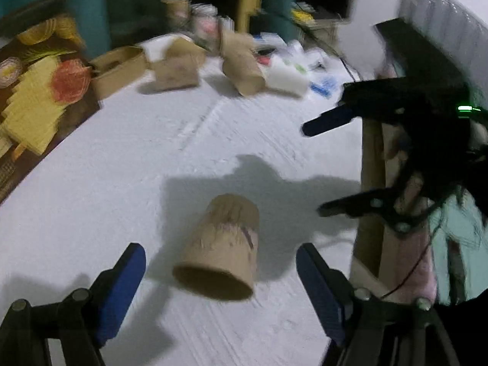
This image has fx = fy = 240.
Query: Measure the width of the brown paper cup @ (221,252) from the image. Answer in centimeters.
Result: 6.0
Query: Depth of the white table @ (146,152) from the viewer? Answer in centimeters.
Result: 33.5
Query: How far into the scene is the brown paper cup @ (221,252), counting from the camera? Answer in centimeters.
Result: 17.3
